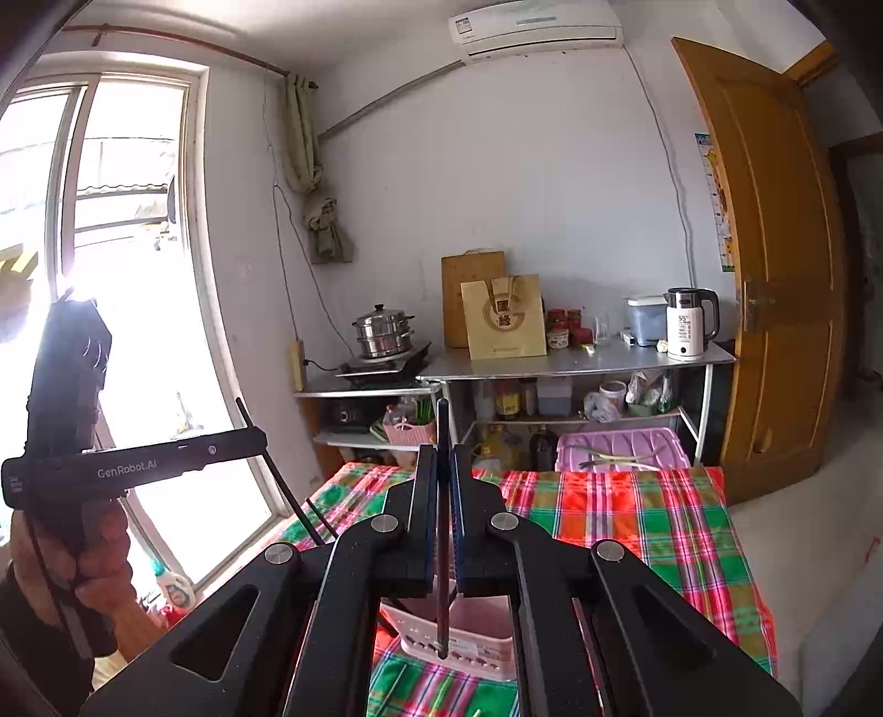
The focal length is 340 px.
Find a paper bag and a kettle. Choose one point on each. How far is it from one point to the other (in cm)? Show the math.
Paper bag: at (504, 309), depth ≈ 129.0 cm
Kettle: at (685, 317), depth ≈ 89.7 cm
Offset across the image ≈ 56.3 cm
Depth offset = 129.0 - 89.7 = 39.3 cm
Distance = √(offset across the image² + depth offset²) = √(56.3² + 39.3²) = 68.7 cm
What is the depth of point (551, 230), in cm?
137.9
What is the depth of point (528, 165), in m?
1.311
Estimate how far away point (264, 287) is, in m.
1.341
